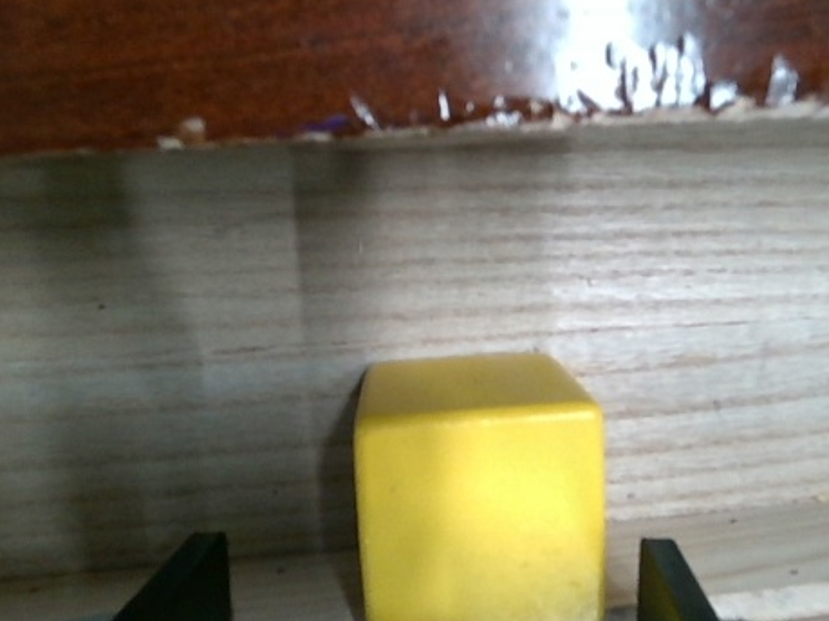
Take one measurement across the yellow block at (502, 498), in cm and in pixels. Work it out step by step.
Physical size ≈ 5.0 cm
Edge pixels: (357, 506), (604, 493)
Size in pixels = √((604 - 357)² + (506 - 493)²) = 247 px
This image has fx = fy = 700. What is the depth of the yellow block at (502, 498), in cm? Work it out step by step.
Depth = focal length × physical size / size in pixels = 700 × 5.0 / 247 = 14.2 cm
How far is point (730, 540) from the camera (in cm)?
18.4
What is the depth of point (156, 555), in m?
0.180
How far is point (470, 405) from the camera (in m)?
0.143
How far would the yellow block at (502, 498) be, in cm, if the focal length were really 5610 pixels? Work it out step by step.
Depth = focal length × physical size / size in pixels = 5610 × 5.0 / 247 = 113.6 cm
